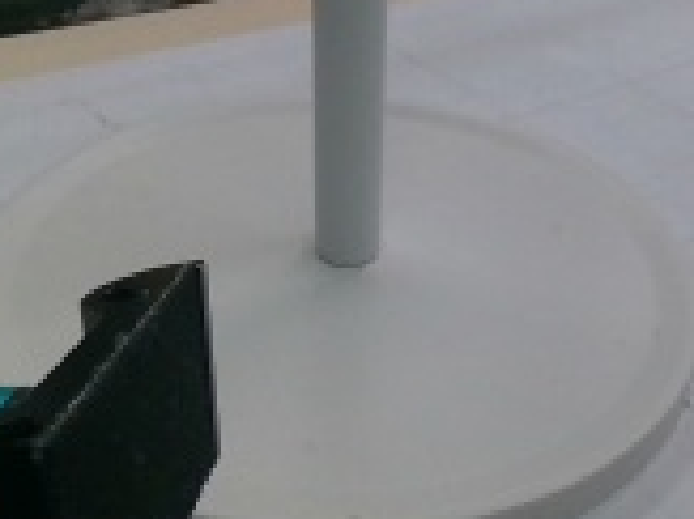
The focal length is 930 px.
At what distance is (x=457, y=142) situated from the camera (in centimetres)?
34.0

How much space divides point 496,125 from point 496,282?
102 millimetres

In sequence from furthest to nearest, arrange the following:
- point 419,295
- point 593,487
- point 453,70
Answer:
point 453,70
point 419,295
point 593,487

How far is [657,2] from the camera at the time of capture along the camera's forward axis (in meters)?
0.512

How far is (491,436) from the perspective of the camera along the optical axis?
8.60 inches

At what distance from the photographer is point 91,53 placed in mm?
431

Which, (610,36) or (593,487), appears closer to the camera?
(593,487)

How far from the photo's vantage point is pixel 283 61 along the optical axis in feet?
1.382

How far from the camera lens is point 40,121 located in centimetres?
36.7

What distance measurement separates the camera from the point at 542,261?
10.96 inches

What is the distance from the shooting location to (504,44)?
0.447 metres

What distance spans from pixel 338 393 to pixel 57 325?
77 mm

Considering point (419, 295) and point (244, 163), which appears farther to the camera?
point (244, 163)

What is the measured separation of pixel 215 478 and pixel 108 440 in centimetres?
13.3

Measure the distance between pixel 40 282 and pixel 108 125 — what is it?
11.4 cm

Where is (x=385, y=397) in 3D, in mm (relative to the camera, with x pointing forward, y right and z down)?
(229, 10, 34)

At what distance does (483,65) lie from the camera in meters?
0.426

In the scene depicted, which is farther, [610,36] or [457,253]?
[610,36]

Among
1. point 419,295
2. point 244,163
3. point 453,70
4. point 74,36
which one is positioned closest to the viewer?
point 419,295

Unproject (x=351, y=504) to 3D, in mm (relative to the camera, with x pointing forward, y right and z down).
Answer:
(202, 1, 53)

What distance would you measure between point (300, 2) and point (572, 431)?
334 mm

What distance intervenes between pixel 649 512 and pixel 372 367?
7.7 centimetres

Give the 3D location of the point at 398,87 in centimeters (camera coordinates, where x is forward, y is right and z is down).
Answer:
(40.3, 2.3, -7.5)
